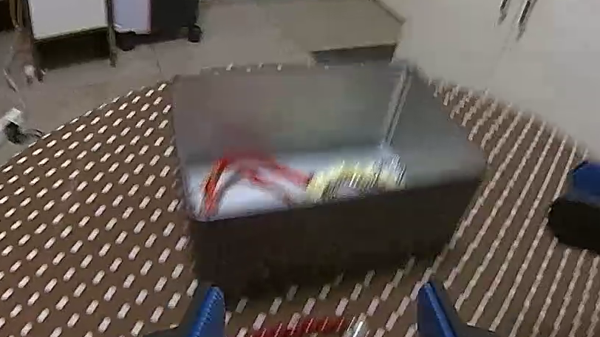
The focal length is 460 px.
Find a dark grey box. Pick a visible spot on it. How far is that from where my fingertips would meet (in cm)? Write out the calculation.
Where the fingertips would meet: at (319, 296), depth ≈ 13.1 cm
Dark grey box: at (333, 230), depth ≈ 19.8 cm
Ahead = object depth - fingertip depth = 19.8 - 13.1 = 6.7 cm
Right of the fingertips ≈ 0.6 cm
Down from the fingertips ≈ -1.2 cm
Straight-line distance = √(ahead² + right² + down²) = √(6.7² + 0.6² + (-1.2)²) = 6.8 cm
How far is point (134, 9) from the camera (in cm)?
145.8
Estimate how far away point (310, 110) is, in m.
0.265
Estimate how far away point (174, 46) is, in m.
1.641
